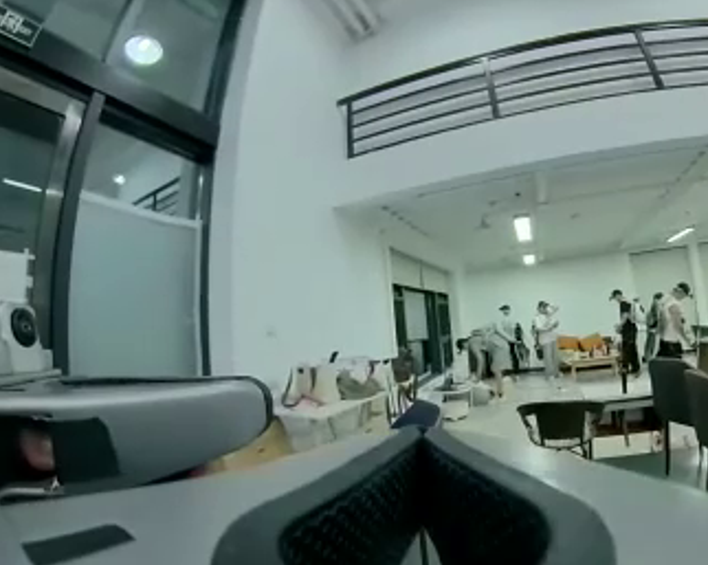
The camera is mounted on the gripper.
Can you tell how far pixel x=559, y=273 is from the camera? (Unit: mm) 5307 mm.
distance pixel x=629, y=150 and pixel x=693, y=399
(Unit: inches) 82.3 in.
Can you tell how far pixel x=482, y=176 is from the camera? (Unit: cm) 272.0 cm.
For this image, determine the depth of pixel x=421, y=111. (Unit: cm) 321.6 cm.
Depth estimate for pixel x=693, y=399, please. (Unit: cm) 101.2 cm.
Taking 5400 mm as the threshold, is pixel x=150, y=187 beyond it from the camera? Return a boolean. False
